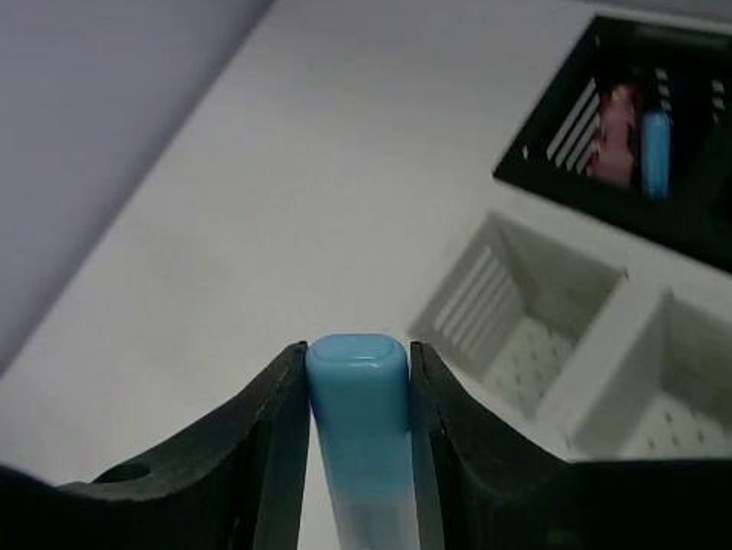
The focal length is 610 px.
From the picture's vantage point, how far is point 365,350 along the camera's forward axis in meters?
0.133

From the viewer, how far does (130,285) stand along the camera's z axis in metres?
0.627

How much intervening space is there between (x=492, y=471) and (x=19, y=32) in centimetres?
66.3

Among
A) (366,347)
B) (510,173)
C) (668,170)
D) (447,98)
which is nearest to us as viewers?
(366,347)

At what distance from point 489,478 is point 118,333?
600mm

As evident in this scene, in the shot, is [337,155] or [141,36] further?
[141,36]

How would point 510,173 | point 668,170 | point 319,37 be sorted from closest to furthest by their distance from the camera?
point 510,173 → point 668,170 → point 319,37

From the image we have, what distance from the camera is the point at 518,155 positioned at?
30.2cm

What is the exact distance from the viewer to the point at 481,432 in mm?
88

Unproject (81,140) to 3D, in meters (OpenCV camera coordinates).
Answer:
(-0.306, -0.145, 0.658)

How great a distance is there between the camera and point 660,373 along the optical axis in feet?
0.990

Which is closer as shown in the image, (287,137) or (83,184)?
(287,137)

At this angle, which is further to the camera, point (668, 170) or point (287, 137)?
point (287, 137)

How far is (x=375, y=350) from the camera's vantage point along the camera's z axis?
0.437 feet

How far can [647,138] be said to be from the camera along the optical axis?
32.1 centimetres

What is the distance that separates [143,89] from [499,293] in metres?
0.517

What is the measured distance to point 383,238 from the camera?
48.9 centimetres

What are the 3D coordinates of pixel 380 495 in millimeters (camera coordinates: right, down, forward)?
(4, 54, 148)

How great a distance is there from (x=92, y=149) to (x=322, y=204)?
30.2cm

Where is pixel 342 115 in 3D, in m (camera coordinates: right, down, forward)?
(-0.022, -0.150, 0.573)

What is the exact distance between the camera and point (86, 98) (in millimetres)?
644

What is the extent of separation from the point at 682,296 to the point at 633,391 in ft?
0.200

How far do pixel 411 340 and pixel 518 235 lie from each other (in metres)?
0.074
